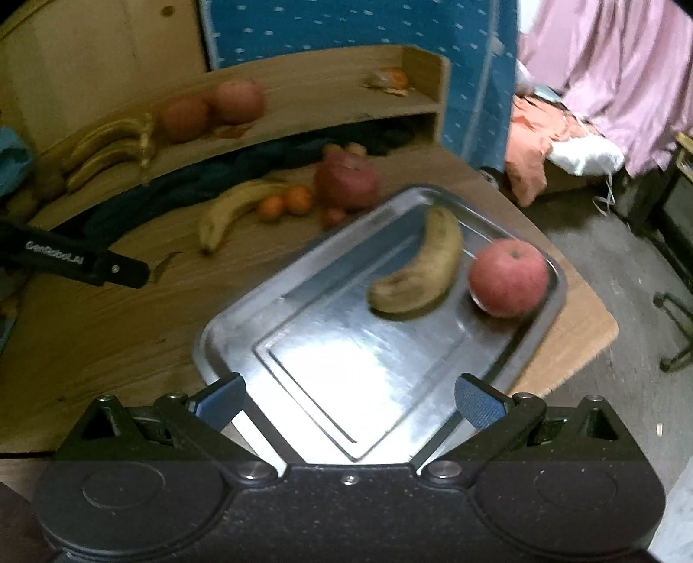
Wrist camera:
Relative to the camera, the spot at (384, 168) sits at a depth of 388 mm.
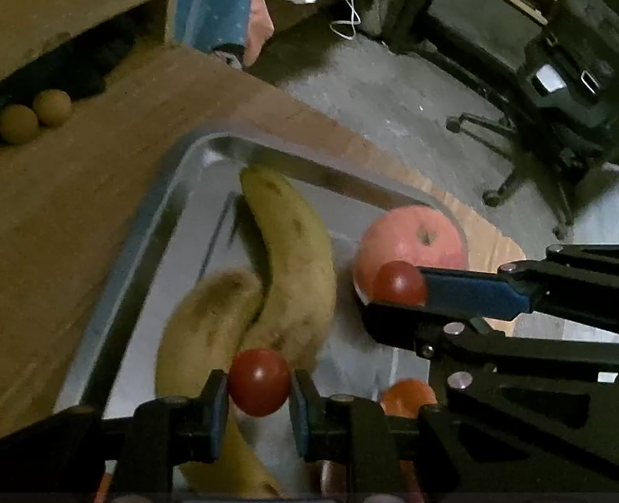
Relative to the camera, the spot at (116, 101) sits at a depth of 280 mm.
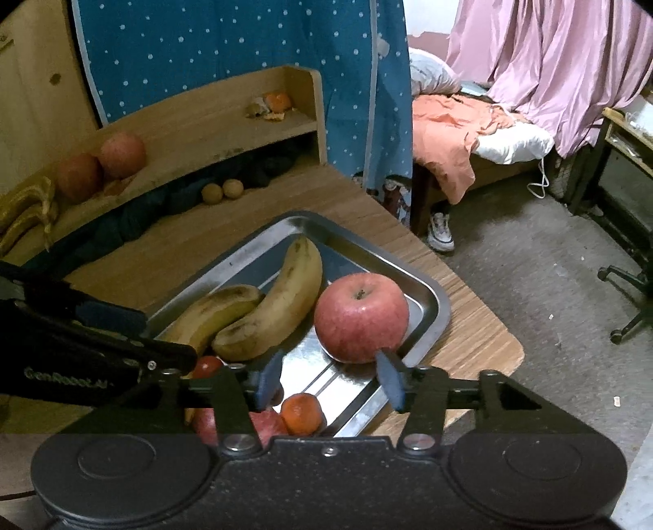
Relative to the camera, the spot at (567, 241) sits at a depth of 1287 mm.
